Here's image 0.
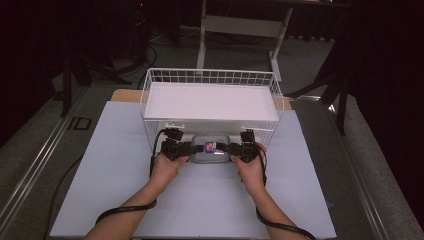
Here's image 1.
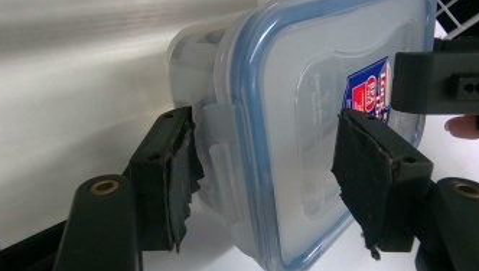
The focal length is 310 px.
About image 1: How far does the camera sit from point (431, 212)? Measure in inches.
2.7 inches.
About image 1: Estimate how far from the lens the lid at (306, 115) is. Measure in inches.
3.8 inches.
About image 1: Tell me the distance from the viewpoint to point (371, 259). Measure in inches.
7.4 inches.
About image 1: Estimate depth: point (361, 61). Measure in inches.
4.4 inches.
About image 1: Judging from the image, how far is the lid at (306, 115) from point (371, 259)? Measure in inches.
5.2 inches.
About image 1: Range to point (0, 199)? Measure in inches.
4.1 inches.
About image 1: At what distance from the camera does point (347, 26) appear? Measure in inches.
3.9 inches.
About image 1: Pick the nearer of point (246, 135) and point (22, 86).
Point (246, 135).
